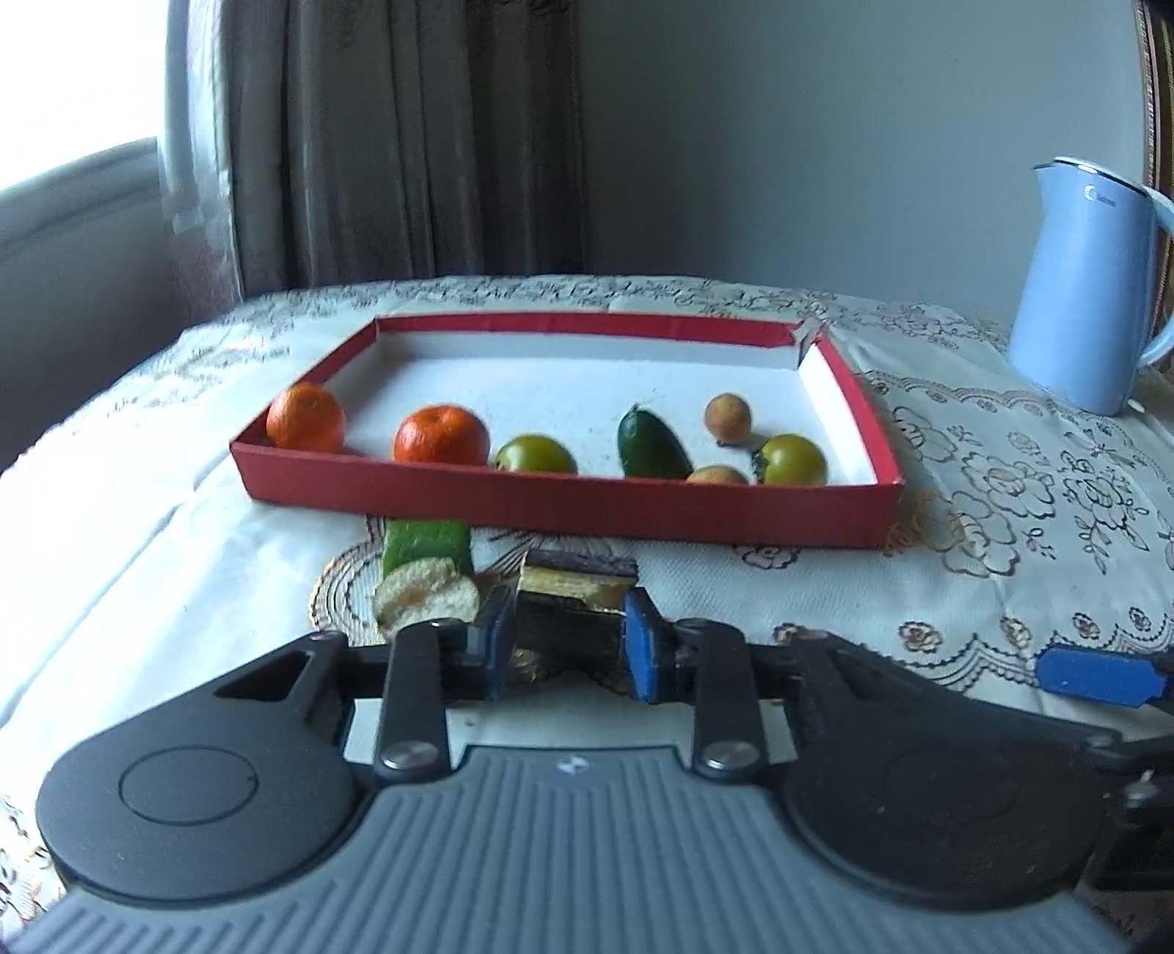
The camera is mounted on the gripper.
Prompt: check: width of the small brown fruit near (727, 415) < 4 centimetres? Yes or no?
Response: Yes.

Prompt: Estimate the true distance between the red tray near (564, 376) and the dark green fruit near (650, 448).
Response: Around 14.3 centimetres.

